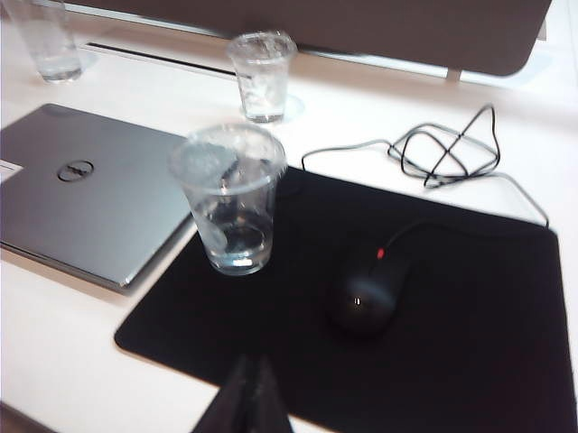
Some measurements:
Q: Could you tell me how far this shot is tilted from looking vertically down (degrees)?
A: 46 deg
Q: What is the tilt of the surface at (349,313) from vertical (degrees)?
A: 54 deg
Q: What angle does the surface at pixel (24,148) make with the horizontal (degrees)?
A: 1 deg
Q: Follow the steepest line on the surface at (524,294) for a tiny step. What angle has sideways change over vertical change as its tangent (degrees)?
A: 90 deg
